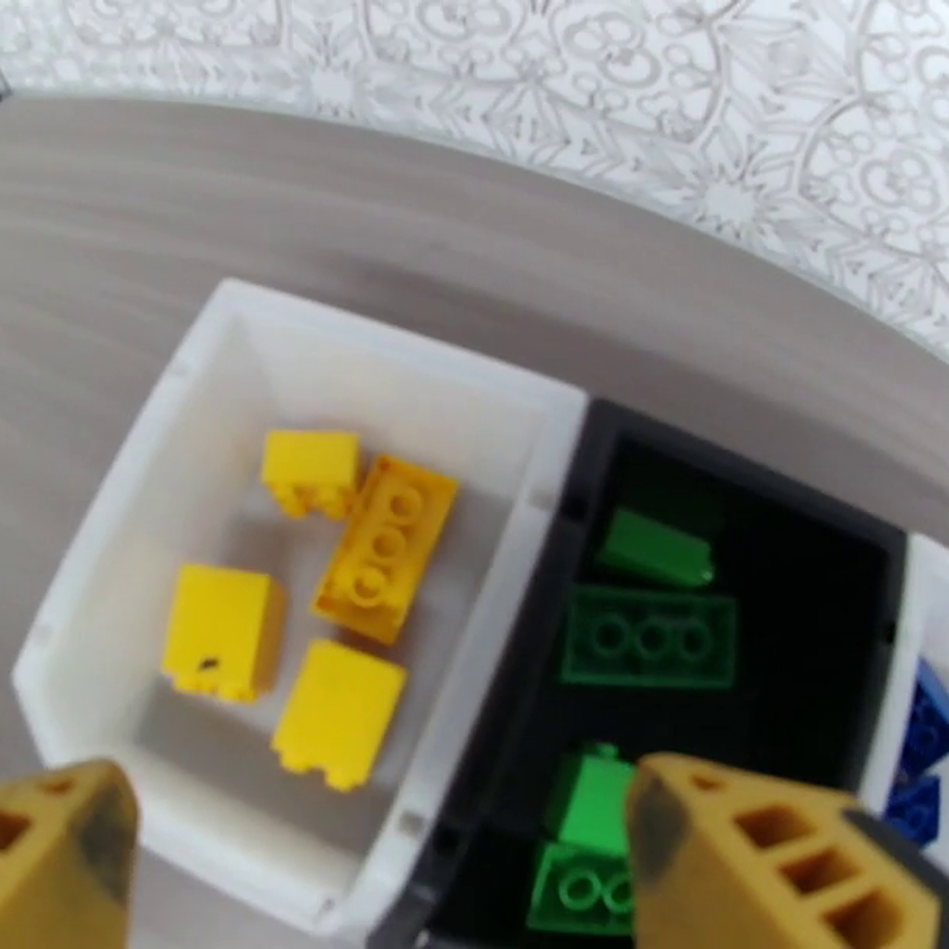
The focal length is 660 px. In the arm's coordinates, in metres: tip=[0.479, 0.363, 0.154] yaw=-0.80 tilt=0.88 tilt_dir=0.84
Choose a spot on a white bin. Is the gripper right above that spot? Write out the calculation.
White bin: pixel (387, 337)
Where the gripper would land: (421, 781)
Offset right in the picture ~ -0.008 m
Offset up in the picture ~ 0.122 m
Picture right, in the arm's axes = (cos(yaw), sin(yaw)) = (cos(-0.80), sin(-0.80)) = (0.697, -0.717)
Picture up, in the arm's axes = (-sin(yaw), cos(yaw)) = (0.717, 0.697)
Move = offset right * picture right + offset up * picture up = -0.008 * (0.697, -0.717) + 0.122 * (0.717, 0.697) = (0.082, 0.091) m
New position = tip + move = (0.479, 0.363) + (0.082, 0.091) = (0.561, 0.454) m
Length of the move = sqrt(0.082**2 + 0.091**2) = 0.122 m
Lined up (within 0.02 m)? 0.122 >= 0.02, so no
